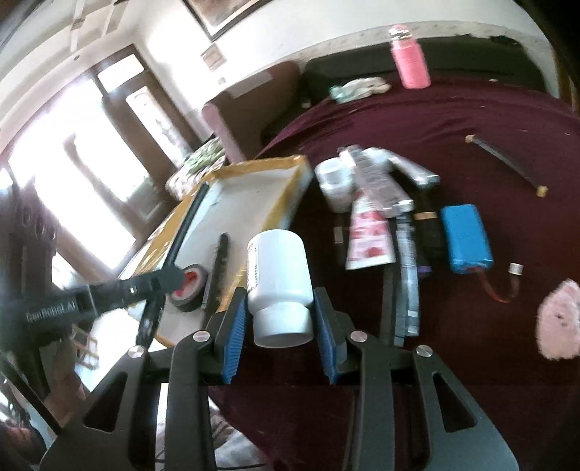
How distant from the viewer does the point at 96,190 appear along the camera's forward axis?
74.35 inches

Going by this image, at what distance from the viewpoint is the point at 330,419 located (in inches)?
4.38

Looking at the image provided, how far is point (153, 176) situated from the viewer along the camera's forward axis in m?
2.427

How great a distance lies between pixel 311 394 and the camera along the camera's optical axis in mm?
130

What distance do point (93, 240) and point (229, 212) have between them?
2636 millimetres

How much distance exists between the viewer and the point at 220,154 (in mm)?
1854

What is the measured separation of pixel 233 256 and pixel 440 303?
219 millimetres

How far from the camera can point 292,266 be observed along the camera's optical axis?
0.357 ft

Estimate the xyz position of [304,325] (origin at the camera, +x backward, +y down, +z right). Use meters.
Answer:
(-0.094, 0.039, 0.011)

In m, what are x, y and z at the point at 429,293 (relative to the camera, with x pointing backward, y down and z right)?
(-0.139, 0.043, 0.115)

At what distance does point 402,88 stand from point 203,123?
9.150 ft

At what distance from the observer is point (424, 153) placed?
0.243 m

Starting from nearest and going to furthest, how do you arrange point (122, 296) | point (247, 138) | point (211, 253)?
point (122, 296)
point (211, 253)
point (247, 138)

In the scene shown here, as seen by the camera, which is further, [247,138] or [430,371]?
[247,138]

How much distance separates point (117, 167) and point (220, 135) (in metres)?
1.751

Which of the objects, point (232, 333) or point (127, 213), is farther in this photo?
point (127, 213)

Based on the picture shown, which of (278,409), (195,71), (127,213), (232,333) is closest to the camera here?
(232,333)

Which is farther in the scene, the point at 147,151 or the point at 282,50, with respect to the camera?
the point at 147,151

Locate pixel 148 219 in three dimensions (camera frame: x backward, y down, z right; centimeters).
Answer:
(-241.9, -23.3, -162.9)

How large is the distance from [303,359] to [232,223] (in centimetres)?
21.2

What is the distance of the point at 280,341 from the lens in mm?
95

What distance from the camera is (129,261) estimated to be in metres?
2.271

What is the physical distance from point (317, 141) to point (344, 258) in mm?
293
